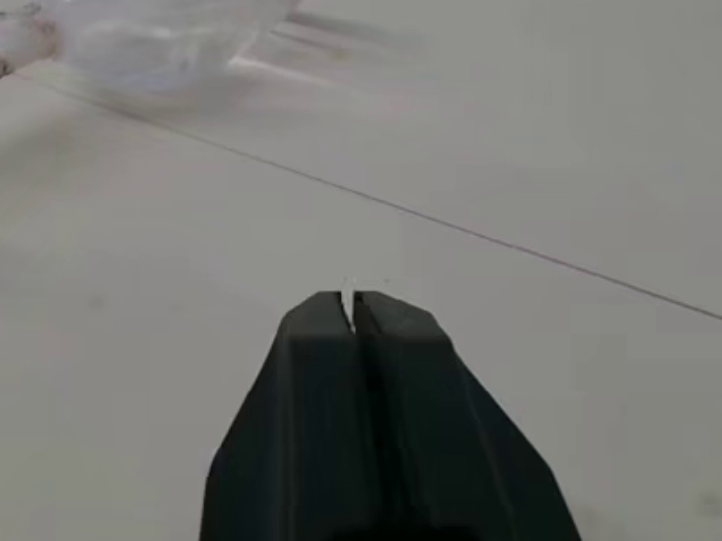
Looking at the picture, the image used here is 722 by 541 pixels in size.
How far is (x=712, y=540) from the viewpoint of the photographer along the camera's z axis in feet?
0.441

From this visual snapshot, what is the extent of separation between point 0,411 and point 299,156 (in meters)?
0.118

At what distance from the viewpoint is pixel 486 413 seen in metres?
0.070

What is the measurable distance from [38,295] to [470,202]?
0.401 feet

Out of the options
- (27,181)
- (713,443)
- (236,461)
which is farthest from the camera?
(27,181)

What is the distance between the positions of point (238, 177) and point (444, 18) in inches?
5.46

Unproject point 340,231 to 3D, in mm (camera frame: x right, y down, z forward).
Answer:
(-6, -11, 196)

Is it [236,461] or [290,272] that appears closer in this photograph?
[236,461]

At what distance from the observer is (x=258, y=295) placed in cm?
17.5

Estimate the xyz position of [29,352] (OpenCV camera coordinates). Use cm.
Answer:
(-7.9, 2.0, 15.9)

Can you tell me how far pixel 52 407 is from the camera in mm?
148

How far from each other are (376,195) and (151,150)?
0.250 ft

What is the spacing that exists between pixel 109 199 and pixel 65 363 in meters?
0.064

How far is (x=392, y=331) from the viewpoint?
7.7cm

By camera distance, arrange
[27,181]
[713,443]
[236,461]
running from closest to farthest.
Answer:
[236,461] → [713,443] → [27,181]

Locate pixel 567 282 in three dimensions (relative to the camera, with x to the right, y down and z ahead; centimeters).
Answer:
(5.1, 0.3, 18.3)

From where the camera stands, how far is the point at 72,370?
15.6 centimetres

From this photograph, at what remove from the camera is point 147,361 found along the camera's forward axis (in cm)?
15.8

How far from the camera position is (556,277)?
0.185 meters

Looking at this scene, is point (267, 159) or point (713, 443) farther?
point (267, 159)

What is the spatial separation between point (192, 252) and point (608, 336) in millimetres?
106

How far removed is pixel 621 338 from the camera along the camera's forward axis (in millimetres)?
170
